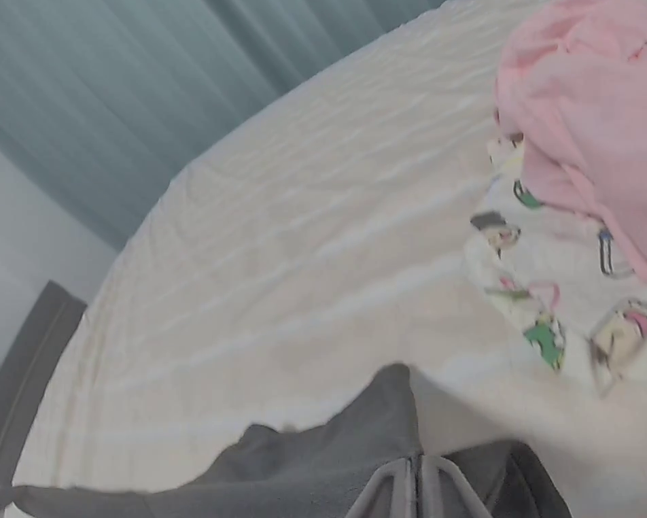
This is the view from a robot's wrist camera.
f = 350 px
Question: depth of the spot at pixel (x=325, y=13) relative to the spot at pixel (x=435, y=261), how much more
a) 93.3 centimeters b) 548.3 centimeters c) 303.8 centimeters d) 168.3 centimeters
Answer: a

Question: What's the z-distance of the spot at pixel (x=418, y=236) from the camera?
a) 26.0 centimeters b) 37.6 centimeters
Answer: a

Question: Distance of the spot at pixel (x=565, y=96) from the lens?
a) 14.1 centimeters b) 20.7 centimeters c) 9.7 centimeters
Answer: a

Question: From this vantage point, how far off is the spot at pixel (x=444, y=405)?
a) 8.1 centimeters b) 16.5 centimeters c) 33.9 centimeters
Answer: b

Question: If you measured from the camera, would the spot at pixel (x=341, y=328) or the spot at pixel (x=611, y=491) be closer?
a) the spot at pixel (x=611, y=491) b) the spot at pixel (x=341, y=328)
Answer: a

